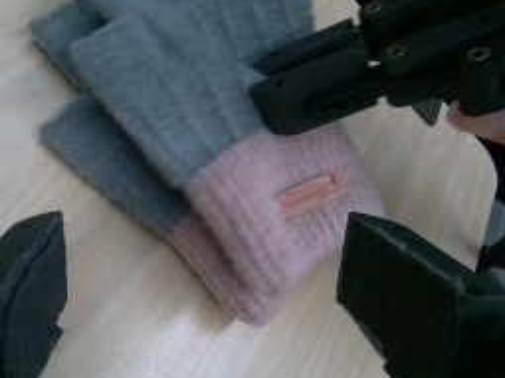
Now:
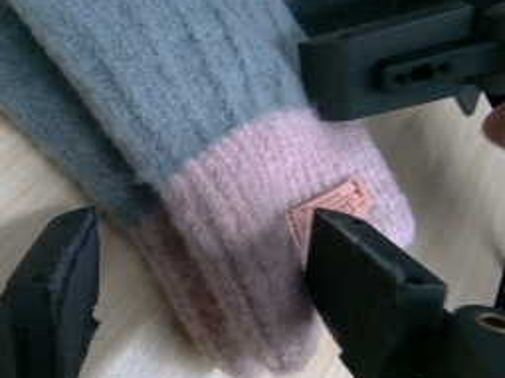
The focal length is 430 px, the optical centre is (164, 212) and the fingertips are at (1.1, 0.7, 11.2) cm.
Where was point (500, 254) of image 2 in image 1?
[471, 245]
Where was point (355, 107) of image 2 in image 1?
[297, 128]
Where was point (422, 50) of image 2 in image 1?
[336, 87]
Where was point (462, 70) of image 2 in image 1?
[367, 99]
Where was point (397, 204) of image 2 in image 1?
[369, 193]
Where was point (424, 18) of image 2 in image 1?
[334, 66]
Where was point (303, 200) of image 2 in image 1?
[287, 187]
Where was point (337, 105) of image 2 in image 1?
[285, 128]
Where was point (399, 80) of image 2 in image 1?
[323, 110]
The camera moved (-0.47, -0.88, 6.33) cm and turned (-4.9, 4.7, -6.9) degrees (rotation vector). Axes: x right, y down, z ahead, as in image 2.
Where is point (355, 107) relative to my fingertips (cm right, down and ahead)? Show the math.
Same point in image 1: (297, 128)
Lens distortion: small
Corrected for the turn = (297, 128) rotated by (4.9, -4.7, 6.9) degrees = (273, 106)
Disparity in x = 273 - 355 = -82 px
Pixels from centre = 273 - 164 = 109 px
Depth = (focal length * move right - pixels from centre * move ahead) / disparity = (430 * (-0.47) - 109 * 6.33) / (-82) = (-202.1 - 689.97) / (-82) = -892.07 / (-82) = 10.9 cm
Right of the camera = (x - centre x) * depth / focal length = (355 - 164) * 10.9 / 430 = 4.8 cm
Down from the camera = (y - centre y) * depth / focal length = (107 - 212) * 10.9 / 430 = -2.7 cm
From the fingertips = (right, down, depth) - fingertips = (4.8, -2.7, 10.9) - (1.1, 0.7, 11.2) = (3.7, -3.4, -0.3) cm
If I closed now, would that point be between the fingertips? no
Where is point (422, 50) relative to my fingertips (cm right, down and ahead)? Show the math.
Same point in image 1: (336, 87)
Lens distortion: small
Corrected for the turn = (336, 87) rotated by (4.9, -4.7, 6.9) degrees = (316, 70)
Disparity in x = 316 - 422 = -106 px
Pixels from centre = 316 - 164 = 152 px
Depth = (focal length * move right - pixels from centre * move ahead) / disparity = (430 * (-0.47) - 152 * 6.33) / (-106) = (-202.1 - 962.16) / (-106) = -1164.26 / (-106) = 11.0 cm
Right of the camera = (x - centre x) * depth / focal length = (422 - 164) * 11.0 / 430 = 6.6 cm
Down from the camera = (y - centre y) * depth / focal length = (50 - 212) * 11.0 / 430 = -4.1 cm
From the fingertips = (right, down, depth) - fingertips = (6.6, -4.1, 11.0) - (1.1, 0.7, 11.2) = (5.5, -4.8, -0.2) cm
If I closed now, would that point be between the fingertips? no
